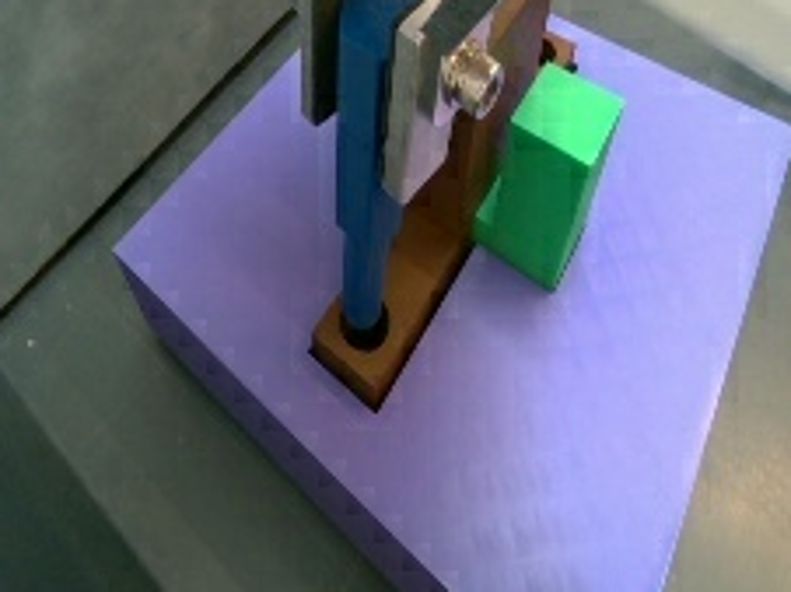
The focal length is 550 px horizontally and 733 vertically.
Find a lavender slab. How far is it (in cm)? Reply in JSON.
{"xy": [526, 481], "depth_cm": 18.9}
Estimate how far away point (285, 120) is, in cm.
28.3
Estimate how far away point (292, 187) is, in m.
0.261
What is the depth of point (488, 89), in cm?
11.1
